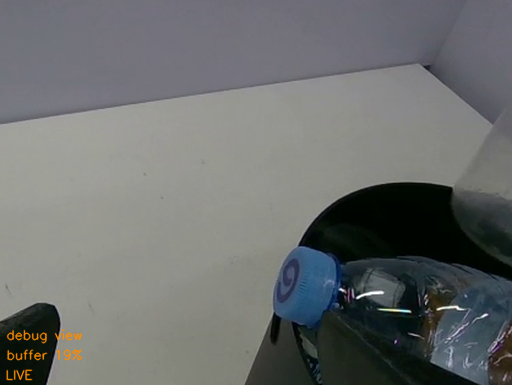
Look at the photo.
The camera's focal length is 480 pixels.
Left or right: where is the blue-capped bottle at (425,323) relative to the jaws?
right
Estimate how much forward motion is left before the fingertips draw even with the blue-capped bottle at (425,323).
2.4 centimetres
